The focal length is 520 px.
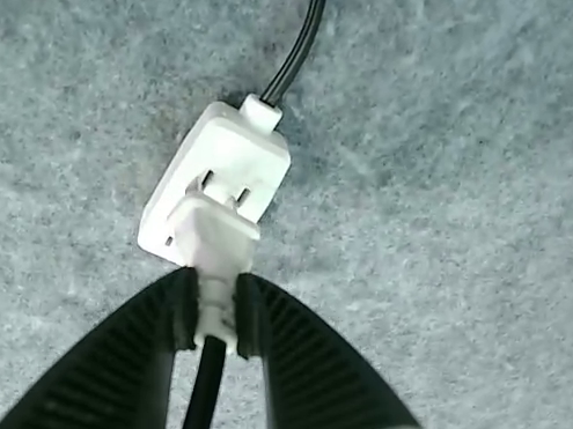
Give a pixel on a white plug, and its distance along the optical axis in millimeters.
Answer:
(213, 249), 135 millimeters

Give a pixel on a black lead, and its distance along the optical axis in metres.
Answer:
(310, 26), 0.158 metres

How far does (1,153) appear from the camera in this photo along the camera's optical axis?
161 mm

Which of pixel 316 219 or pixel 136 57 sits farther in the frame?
pixel 316 219

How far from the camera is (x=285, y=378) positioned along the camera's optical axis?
95 mm

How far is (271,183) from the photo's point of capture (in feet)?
0.515

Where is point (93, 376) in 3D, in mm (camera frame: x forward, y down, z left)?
(90, 28, 33)

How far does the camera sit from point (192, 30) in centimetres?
16.0

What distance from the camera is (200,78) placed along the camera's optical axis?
0.168m

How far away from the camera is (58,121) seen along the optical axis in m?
0.160

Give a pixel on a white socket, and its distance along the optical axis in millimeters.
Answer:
(217, 179), 155 millimeters

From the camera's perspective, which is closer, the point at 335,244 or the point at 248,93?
the point at 248,93

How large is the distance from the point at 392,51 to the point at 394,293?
0.349 feet

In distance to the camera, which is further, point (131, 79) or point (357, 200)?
point (357, 200)

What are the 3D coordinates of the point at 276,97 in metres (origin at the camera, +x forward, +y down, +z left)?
(0.167, -0.037, 0.003)

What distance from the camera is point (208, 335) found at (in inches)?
4.59

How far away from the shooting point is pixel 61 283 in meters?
0.192

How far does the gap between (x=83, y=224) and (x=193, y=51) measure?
0.072m

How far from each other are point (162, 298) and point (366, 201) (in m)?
0.110
